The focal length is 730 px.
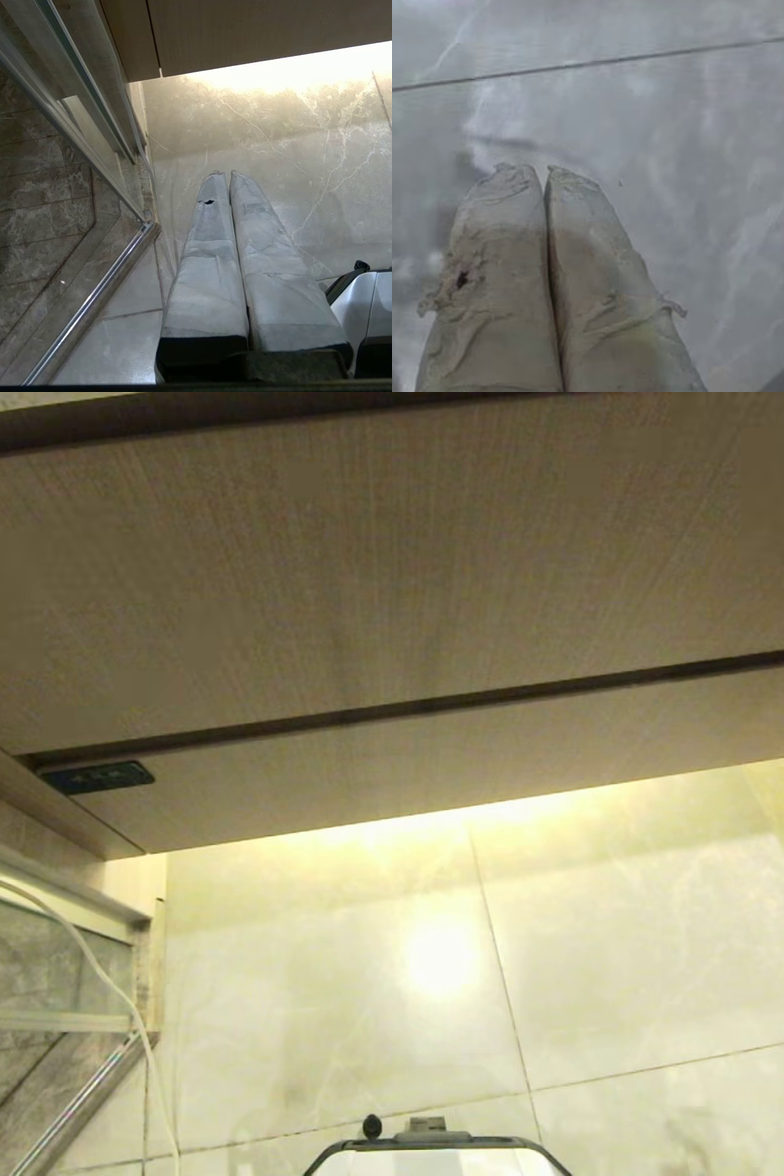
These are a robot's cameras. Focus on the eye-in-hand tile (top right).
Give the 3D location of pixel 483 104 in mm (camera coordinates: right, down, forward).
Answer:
(-106, -89, 713)

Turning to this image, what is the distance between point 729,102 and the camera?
76.2 cm

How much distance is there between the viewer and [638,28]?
72.7cm

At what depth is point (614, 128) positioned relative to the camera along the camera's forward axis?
2.443ft

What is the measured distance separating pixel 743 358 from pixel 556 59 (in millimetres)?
396

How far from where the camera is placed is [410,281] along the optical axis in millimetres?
740

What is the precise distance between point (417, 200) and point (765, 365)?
0.43m

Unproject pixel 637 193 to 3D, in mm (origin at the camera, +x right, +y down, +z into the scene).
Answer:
(47, -2, 766)

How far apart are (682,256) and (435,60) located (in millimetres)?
330

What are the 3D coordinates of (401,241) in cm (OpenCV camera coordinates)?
(-19.4, 4.7, 72.8)

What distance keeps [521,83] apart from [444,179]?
0.400 ft

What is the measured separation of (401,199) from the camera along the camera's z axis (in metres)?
0.72

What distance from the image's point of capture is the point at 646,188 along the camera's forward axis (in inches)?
30.16

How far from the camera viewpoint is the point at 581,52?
721 mm

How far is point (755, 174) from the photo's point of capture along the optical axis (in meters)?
0.79

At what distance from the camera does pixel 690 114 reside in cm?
75.7

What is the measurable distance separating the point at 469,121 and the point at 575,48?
0.12m
